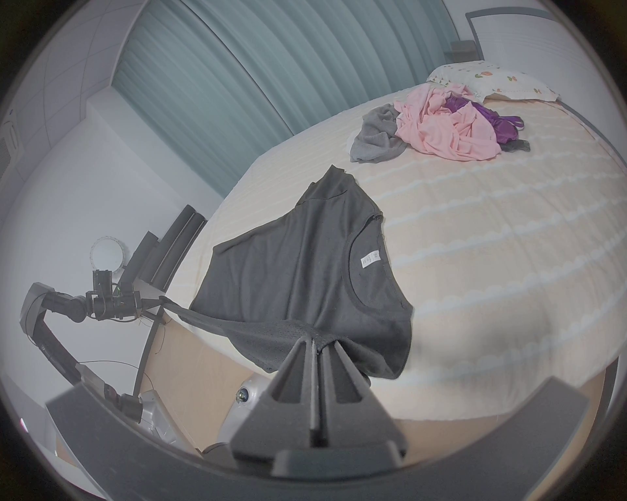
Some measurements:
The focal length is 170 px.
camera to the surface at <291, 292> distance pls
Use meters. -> Around 0.297 m.
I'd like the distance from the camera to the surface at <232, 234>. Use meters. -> Roughly 0.625 m from the viewpoint.
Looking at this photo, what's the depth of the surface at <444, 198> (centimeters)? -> 23.9 cm or so.
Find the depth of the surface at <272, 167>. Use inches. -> Approximately 35.0 in.
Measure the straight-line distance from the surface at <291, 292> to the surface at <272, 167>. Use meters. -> About 0.830 m, straight-line.
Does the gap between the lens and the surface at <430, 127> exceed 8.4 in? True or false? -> True.
